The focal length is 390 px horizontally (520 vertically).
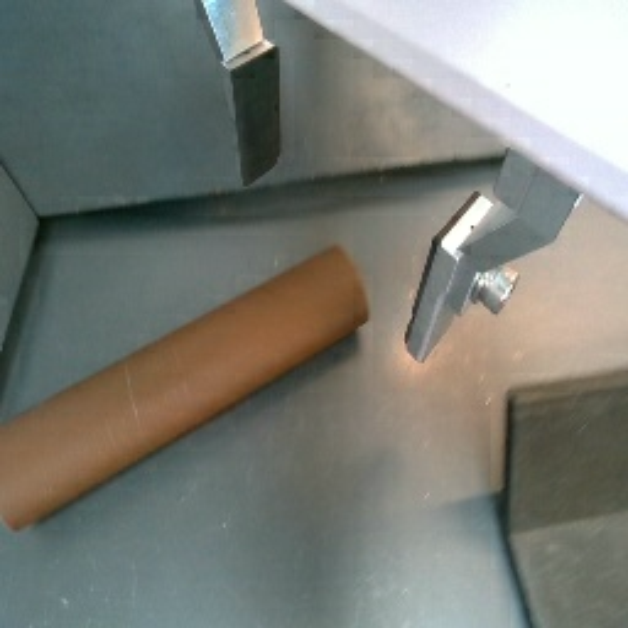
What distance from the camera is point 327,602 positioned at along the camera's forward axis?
0.446 feet

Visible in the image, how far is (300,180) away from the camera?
219mm

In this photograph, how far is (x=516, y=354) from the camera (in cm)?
17.7

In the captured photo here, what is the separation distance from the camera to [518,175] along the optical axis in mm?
93

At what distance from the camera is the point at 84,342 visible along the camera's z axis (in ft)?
0.606

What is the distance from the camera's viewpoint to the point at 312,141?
0.701 feet

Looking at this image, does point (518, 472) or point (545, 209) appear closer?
point (545, 209)

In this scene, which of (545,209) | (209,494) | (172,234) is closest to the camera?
(545,209)

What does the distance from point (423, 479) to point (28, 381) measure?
17.9 centimetres

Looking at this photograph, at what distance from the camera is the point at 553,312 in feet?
0.611

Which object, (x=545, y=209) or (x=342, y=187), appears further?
(x=342, y=187)

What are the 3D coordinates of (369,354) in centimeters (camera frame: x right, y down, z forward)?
(2.9, 1.3, 17.9)

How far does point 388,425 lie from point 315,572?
5.3 centimetres

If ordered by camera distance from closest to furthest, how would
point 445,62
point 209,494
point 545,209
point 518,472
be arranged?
point 445,62
point 545,209
point 518,472
point 209,494

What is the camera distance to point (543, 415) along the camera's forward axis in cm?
12.9

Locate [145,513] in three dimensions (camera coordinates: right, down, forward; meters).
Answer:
(-0.063, 0.058, 0.150)

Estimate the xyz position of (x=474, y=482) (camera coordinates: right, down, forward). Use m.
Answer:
(0.067, 0.050, 0.153)

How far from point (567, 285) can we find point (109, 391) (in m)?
0.216

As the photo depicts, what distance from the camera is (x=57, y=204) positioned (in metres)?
0.209

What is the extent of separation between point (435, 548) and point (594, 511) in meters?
0.058

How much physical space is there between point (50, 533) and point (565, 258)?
0.257m

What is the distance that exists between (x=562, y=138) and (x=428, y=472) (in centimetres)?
11.7

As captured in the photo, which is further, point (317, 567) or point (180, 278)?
point (180, 278)
